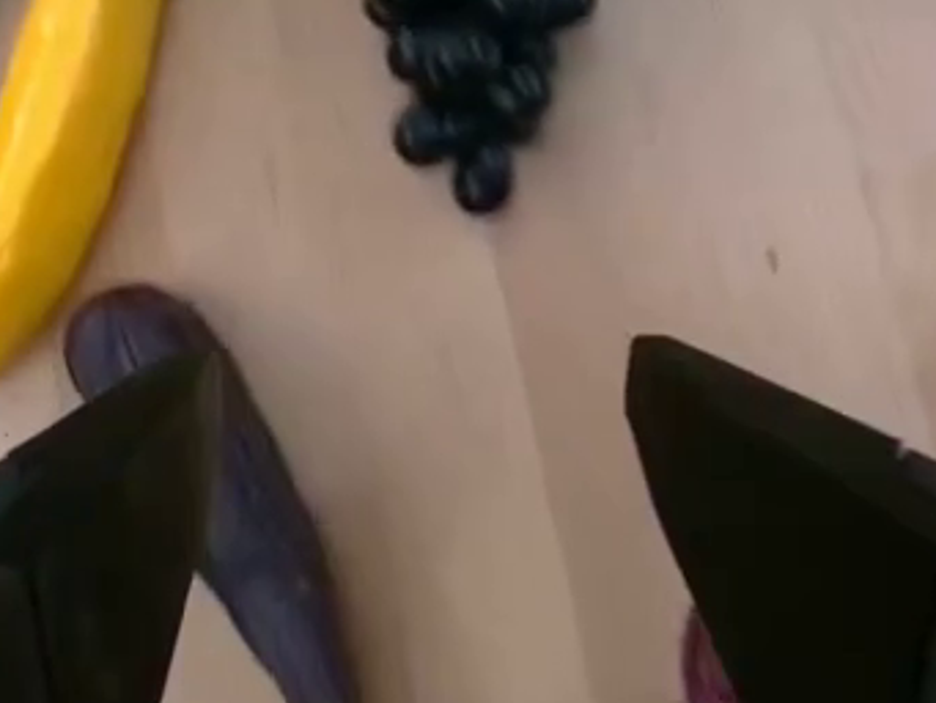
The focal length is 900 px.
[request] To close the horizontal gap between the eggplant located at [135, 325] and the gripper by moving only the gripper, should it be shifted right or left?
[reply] Left
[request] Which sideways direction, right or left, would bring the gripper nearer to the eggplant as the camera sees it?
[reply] Left
